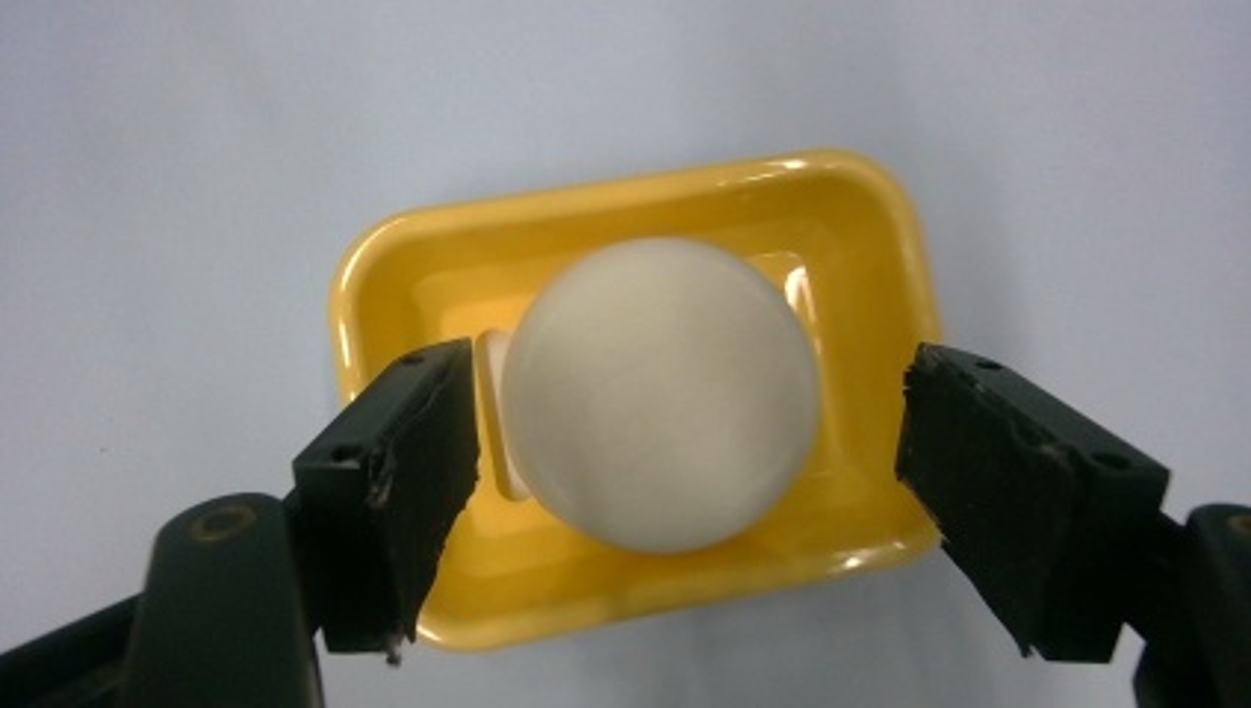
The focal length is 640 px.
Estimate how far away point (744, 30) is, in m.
0.181
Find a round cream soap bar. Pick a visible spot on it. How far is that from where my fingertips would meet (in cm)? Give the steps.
Where the fingertips would meet: pixel (675, 390), depth ~ 11.2 cm
Round cream soap bar: pixel (659, 390), depth ~ 12.4 cm
Forward = object depth - fingertip depth = 12.4 - 11.2 = 1.2 cm
Right of the fingertips ~ -0.2 cm
Down from the fingertips ~ 0.1 cm
Distance = sqrt(forward**2 + right**2 + down**2) = sqrt(1.2**2 + (-0.2)**2 + 0.1**2) = 1.2 cm
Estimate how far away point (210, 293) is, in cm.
16.6
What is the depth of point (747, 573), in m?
0.136
